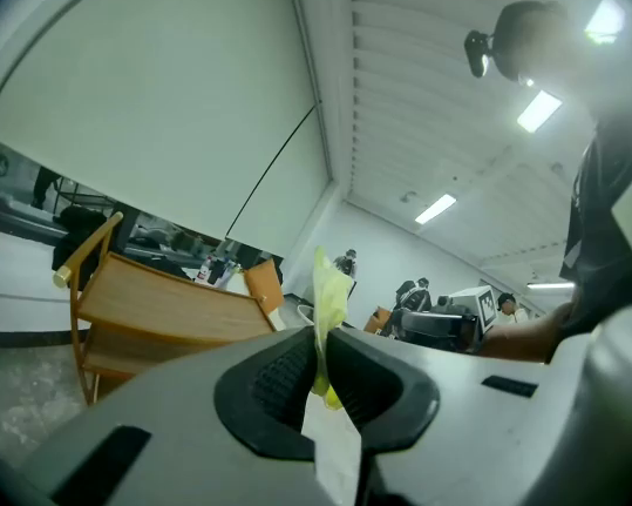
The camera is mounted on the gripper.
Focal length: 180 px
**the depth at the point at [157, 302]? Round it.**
0.4 m or so.

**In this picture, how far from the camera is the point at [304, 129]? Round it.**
That's 1.7 m.

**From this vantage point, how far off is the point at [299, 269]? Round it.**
About 3.6 m.

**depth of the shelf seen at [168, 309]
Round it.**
Looks like 0.4 m.

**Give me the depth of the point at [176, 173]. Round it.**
Roughly 0.8 m.

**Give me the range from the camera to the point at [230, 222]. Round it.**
Roughly 1.5 m.

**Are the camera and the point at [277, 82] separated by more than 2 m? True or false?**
False.

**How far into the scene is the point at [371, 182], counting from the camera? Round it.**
Around 3.3 m.

